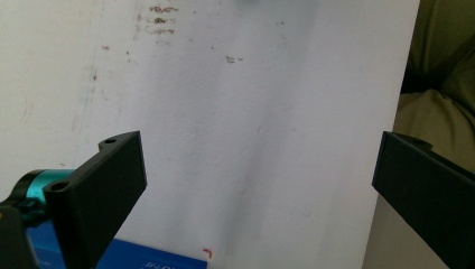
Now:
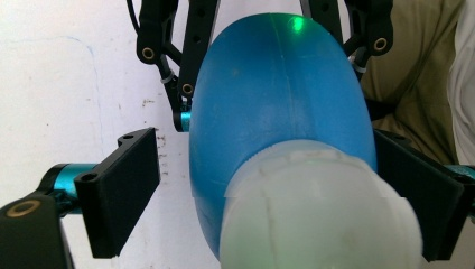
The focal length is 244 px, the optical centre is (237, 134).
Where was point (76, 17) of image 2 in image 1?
out of view
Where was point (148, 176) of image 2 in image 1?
on the gripper
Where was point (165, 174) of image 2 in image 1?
[170, 32]
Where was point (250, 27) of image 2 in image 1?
moved
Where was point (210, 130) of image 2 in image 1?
moved
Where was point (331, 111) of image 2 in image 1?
moved
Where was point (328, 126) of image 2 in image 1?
moved
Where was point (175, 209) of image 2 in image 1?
[169, 77]
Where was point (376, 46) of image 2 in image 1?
moved
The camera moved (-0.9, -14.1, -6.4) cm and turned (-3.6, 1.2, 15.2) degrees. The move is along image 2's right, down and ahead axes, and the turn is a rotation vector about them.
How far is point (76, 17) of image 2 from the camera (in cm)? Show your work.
In image 1: out of view, so can't triangulate
Depth by eye ≈ 28.5 cm
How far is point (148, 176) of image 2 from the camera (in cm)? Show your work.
In image 1: it moves with the camera, so can't triangulate
Depth by eye ≈ 9.2 cm
